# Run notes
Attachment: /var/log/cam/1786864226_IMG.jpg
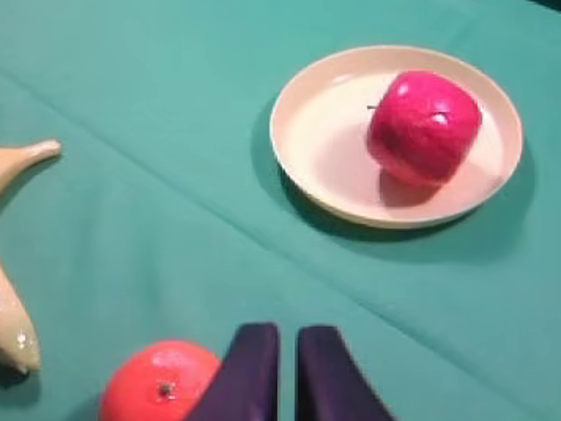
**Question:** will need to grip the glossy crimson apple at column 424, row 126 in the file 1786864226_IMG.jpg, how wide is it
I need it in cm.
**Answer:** 6.7 centimeters.

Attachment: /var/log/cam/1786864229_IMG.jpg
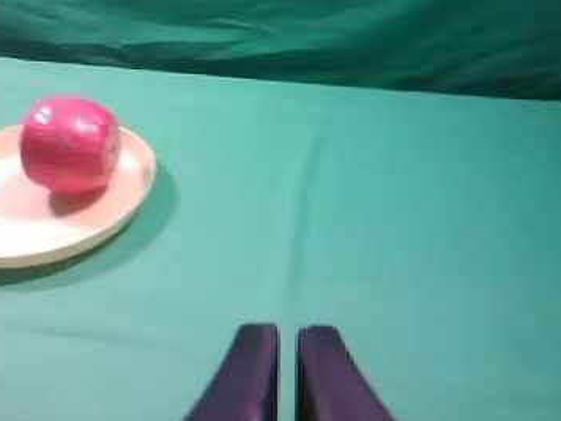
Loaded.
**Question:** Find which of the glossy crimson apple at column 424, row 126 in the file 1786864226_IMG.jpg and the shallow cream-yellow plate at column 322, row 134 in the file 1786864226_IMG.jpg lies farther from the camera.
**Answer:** The shallow cream-yellow plate.

